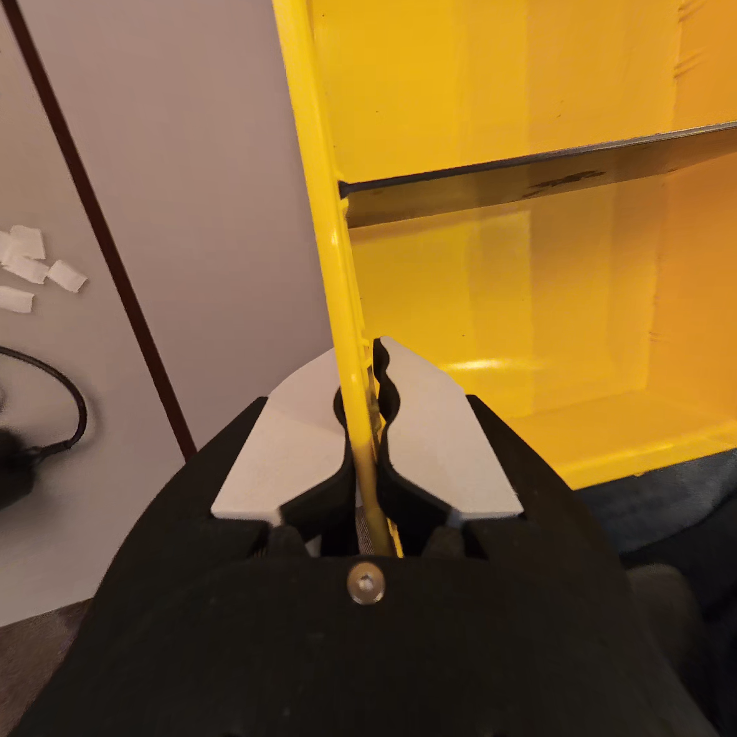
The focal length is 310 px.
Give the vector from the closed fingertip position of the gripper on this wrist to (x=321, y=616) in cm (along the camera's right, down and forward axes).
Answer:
(-0.7, 4.7, -9.7)

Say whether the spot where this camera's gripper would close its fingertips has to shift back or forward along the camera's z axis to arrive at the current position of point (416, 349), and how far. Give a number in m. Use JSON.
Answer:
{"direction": "forward", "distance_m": 0.034}

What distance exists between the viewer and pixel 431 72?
142 mm

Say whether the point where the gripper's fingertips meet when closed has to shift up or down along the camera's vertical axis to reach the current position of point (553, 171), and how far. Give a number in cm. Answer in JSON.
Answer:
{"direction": "up", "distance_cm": 6.6}

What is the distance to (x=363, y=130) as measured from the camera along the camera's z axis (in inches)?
5.62

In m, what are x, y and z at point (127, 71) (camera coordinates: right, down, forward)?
(-0.125, -0.154, 0.160)

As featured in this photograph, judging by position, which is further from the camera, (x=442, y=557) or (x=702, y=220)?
(x=702, y=220)

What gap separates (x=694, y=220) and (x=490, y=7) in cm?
15.0

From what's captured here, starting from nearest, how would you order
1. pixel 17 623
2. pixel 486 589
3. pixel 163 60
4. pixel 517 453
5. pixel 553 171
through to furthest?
pixel 486 589 < pixel 517 453 < pixel 553 171 < pixel 163 60 < pixel 17 623

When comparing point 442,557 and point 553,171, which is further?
point 553,171

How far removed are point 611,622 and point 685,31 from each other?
0.252m

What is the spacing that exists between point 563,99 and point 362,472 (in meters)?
0.199

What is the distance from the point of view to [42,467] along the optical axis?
193 millimetres

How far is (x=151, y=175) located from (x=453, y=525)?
22.0cm

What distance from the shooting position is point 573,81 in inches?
5.91

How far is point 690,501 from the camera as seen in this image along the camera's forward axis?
23.6 cm

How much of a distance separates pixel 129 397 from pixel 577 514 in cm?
23.3

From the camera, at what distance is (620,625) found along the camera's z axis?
4.8cm

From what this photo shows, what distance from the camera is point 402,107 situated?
0.143 m

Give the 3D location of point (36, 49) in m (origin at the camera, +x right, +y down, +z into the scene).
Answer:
(-0.172, -0.165, 0.160)

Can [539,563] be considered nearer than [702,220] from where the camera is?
Yes

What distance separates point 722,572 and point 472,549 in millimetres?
320

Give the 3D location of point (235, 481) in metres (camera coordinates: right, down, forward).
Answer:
(-0.030, 0.025, 0.069)

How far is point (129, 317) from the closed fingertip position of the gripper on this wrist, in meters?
0.152

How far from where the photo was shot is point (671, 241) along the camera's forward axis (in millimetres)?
178

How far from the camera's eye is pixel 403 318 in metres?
0.171

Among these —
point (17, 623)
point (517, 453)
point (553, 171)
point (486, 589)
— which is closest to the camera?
point (486, 589)
